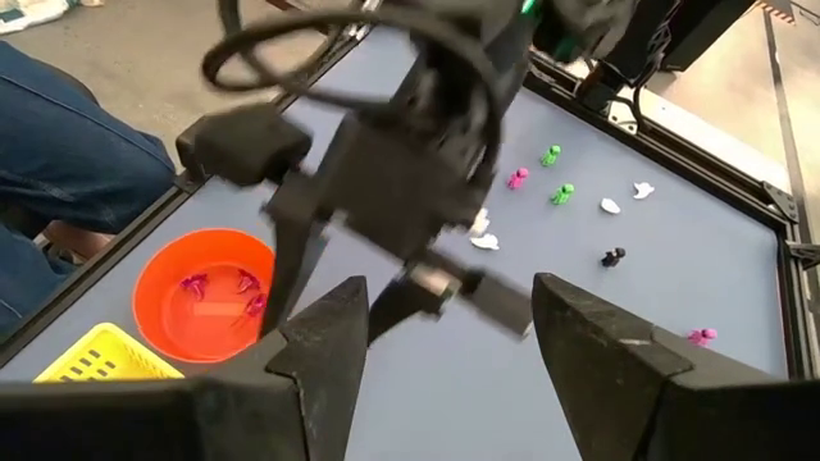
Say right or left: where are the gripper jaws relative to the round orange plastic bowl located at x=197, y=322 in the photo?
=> right
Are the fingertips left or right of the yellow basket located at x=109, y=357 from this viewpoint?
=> right
